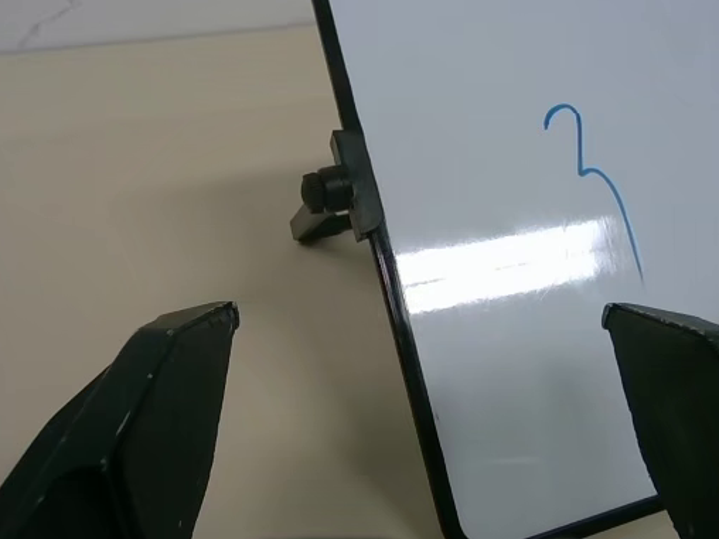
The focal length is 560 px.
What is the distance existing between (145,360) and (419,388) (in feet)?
0.32

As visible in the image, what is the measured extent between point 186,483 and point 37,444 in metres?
0.02

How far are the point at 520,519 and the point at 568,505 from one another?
15mm

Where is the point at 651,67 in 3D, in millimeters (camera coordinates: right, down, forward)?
(103, -71, 192)

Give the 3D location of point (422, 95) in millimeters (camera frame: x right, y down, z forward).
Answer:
(20, -55, 177)

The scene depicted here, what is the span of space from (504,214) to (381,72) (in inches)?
2.34

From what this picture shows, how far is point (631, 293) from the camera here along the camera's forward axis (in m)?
0.17

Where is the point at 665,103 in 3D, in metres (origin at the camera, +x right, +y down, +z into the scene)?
(0.107, -0.058, 0.190)

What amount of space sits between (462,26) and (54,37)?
36.8 cm

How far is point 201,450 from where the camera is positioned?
8.4 centimetres

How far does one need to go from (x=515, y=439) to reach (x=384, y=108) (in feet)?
0.35

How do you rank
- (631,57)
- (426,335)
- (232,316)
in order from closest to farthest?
(232,316)
(426,335)
(631,57)

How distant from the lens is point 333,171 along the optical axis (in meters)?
0.16

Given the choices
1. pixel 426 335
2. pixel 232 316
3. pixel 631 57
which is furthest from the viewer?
pixel 631 57

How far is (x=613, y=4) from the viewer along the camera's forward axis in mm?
196

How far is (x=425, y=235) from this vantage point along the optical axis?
0.17 meters

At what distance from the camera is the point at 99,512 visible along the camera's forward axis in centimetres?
6.2

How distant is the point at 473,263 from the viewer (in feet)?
0.55

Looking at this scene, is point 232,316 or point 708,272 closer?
point 232,316

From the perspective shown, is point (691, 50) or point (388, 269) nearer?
point (388, 269)

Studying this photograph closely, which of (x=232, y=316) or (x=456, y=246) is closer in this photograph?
(x=232, y=316)

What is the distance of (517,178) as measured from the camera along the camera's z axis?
0.18 metres

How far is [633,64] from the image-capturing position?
191 mm
